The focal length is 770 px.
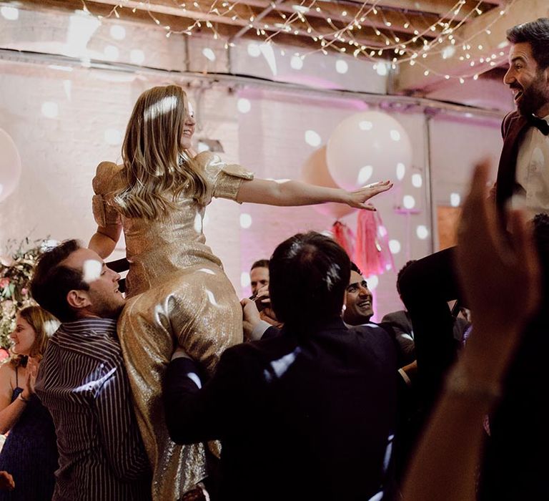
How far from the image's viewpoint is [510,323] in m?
0.71

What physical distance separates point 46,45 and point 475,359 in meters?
5.52

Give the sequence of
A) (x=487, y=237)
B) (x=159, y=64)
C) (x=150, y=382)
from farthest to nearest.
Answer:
(x=159, y=64) > (x=150, y=382) > (x=487, y=237)

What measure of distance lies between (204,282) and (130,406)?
0.38m

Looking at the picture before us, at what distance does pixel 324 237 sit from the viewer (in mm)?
1723

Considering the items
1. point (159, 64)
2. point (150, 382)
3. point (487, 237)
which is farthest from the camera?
point (159, 64)

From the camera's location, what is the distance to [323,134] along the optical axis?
6832 millimetres

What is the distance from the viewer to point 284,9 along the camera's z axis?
5.94 meters

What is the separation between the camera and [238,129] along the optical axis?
642cm

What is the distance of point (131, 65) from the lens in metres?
5.84

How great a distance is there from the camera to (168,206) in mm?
2191

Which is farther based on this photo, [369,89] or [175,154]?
[369,89]

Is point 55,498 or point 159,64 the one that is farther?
point 159,64

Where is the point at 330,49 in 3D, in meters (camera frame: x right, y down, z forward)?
(0.49, -1.77, 6.82)

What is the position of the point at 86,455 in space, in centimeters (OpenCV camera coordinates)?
(-51, 56, 210)

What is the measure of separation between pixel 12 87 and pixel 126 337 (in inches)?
161

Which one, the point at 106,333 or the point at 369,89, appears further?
the point at 369,89

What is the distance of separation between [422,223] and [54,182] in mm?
3383

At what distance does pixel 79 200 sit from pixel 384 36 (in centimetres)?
286

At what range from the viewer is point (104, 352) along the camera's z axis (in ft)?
6.81

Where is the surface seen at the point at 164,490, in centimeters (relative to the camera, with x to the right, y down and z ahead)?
(-29, 62, 201)

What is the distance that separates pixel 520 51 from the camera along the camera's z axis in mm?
1826

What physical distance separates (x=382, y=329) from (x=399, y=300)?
209 inches
